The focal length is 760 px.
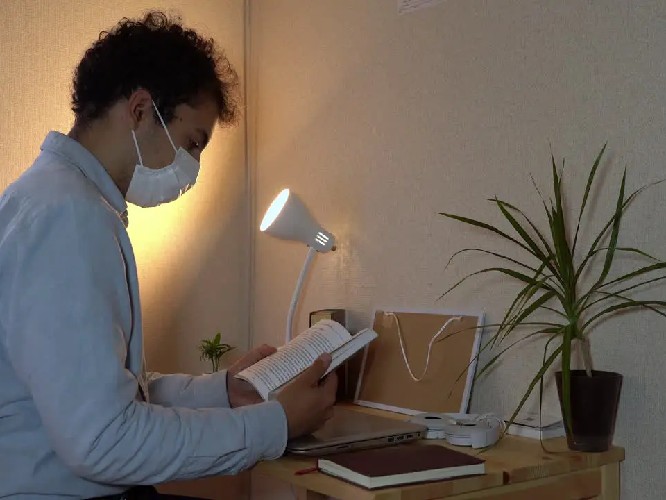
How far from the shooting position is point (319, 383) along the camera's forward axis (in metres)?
1.46

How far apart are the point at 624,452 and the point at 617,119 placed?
616 millimetres

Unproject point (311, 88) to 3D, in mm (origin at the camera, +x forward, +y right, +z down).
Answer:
(2210, -61, -467)

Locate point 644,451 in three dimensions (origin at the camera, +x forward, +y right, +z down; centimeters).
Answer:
(138, 56, 36)

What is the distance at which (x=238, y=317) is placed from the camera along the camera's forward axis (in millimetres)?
2423

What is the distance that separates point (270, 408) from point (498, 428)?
0.46m

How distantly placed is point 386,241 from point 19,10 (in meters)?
1.13

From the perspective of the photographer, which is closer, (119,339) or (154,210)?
(119,339)

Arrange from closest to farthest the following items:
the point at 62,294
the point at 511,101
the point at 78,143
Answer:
1. the point at 62,294
2. the point at 78,143
3. the point at 511,101

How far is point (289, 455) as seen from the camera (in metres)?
1.31

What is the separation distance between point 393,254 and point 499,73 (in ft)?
1.68

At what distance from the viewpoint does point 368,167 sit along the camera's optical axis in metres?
2.00

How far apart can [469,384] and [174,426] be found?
717 mm

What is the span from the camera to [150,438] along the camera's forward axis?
109 centimetres

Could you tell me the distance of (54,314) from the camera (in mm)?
1042

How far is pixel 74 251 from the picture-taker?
107 centimetres

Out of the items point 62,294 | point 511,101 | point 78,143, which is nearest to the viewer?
point 62,294

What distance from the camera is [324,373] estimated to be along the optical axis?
141cm

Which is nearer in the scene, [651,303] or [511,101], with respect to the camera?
[651,303]

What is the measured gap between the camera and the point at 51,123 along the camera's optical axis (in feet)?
6.63

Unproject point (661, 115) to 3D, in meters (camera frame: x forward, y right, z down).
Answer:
(1.38, 0.59, -0.24)

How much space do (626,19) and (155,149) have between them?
2.98 ft

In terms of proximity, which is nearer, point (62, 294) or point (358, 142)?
point (62, 294)
